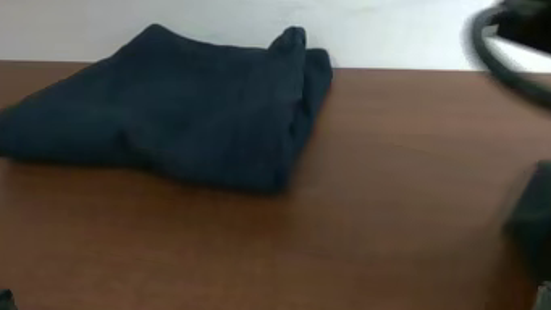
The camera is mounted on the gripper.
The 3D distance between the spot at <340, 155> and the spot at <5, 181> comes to 28.7 centimetres.
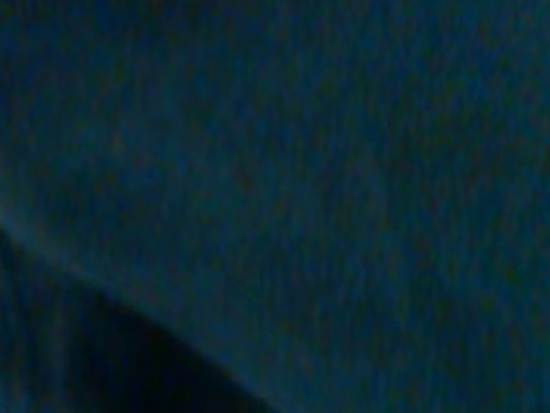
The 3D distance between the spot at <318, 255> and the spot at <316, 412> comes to 2.2 centimetres.
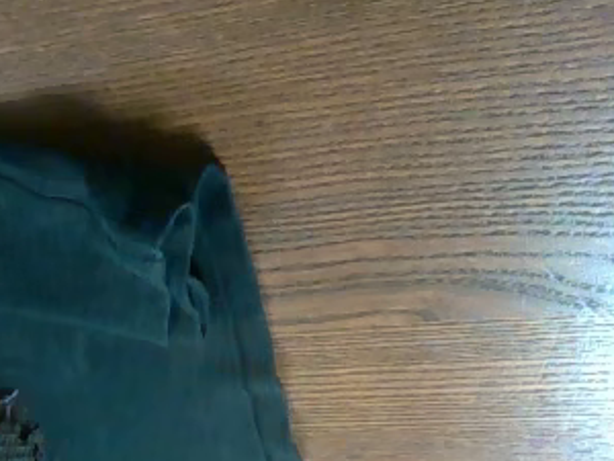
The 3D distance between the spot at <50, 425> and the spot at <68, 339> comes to 4.2 centimetres.
